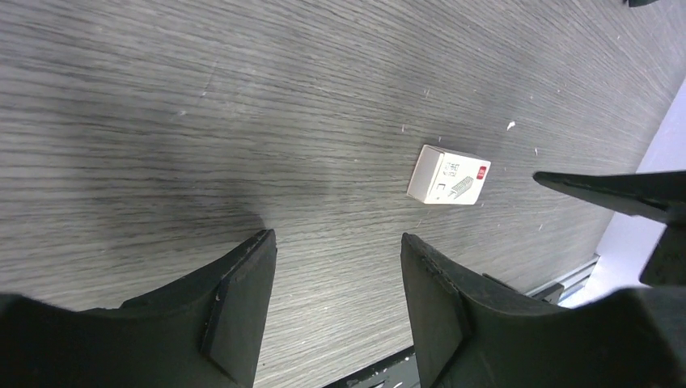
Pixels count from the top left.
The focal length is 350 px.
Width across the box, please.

3.1 cm

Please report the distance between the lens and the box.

19.5 cm

